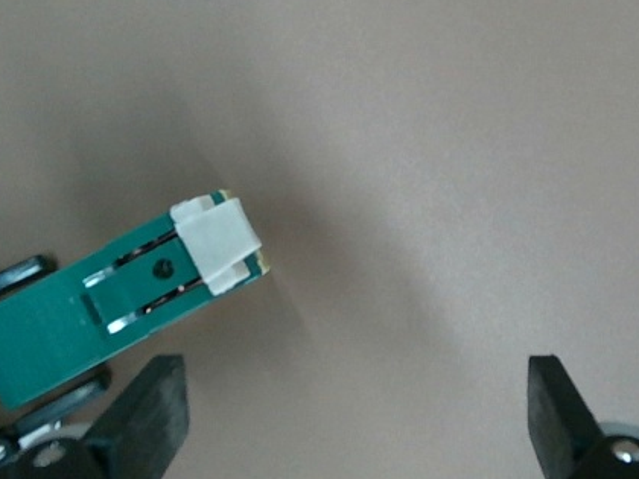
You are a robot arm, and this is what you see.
lateral correction for the load switch at 89,310:
Left.
end effector to the load switch at 89,310 axial:
8.1 cm.
